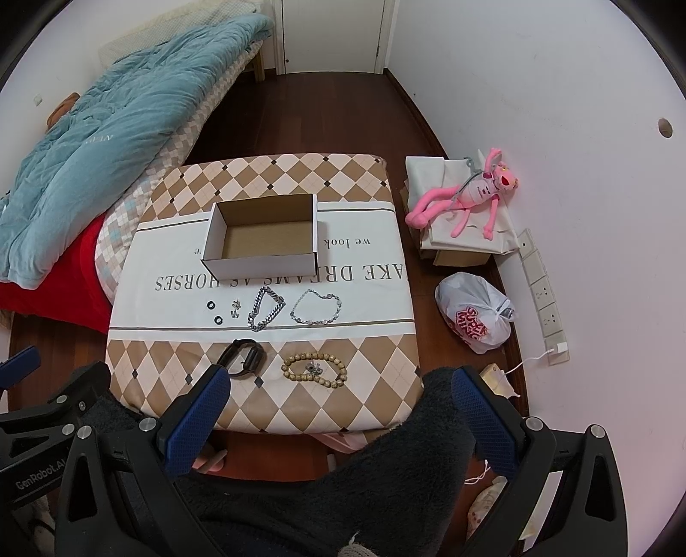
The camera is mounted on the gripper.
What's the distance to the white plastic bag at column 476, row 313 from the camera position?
720 millimeters.
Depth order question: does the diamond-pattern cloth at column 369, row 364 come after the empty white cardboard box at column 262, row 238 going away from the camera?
No.
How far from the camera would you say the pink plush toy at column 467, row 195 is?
806 millimeters.
